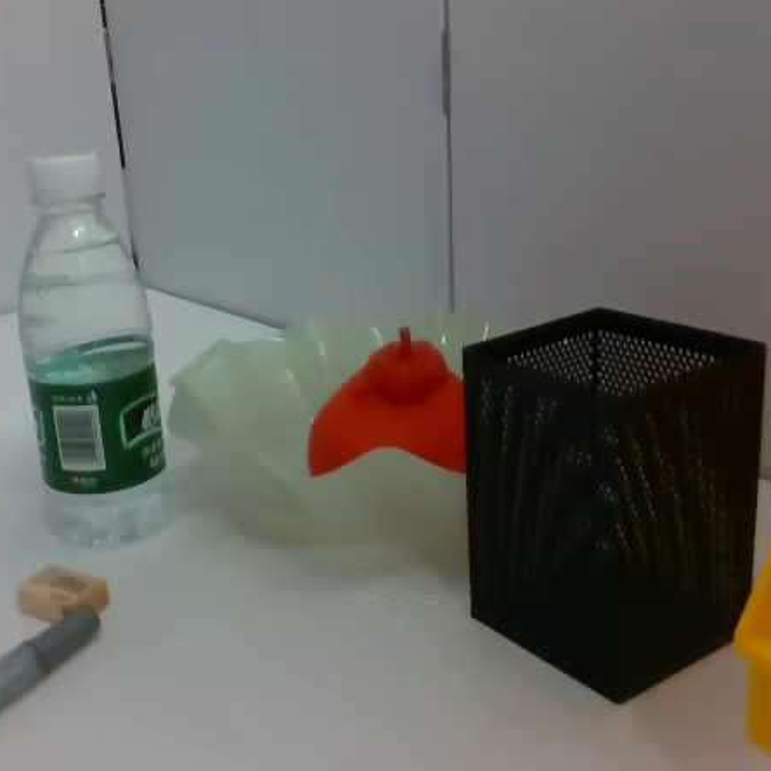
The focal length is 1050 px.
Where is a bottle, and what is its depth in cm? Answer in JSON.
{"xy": [89, 357], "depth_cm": 46.1}
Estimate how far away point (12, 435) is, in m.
0.643
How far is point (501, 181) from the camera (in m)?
0.598
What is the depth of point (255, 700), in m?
0.370
